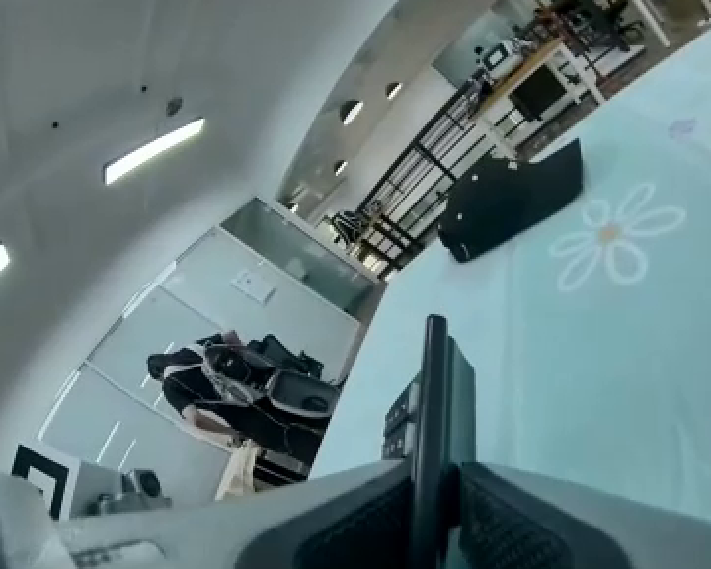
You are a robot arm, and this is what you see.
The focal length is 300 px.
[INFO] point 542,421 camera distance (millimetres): 186
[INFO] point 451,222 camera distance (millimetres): 468
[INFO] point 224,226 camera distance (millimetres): 4016
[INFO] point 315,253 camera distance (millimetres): 4631
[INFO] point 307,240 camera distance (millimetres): 4595
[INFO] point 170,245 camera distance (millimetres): 3463
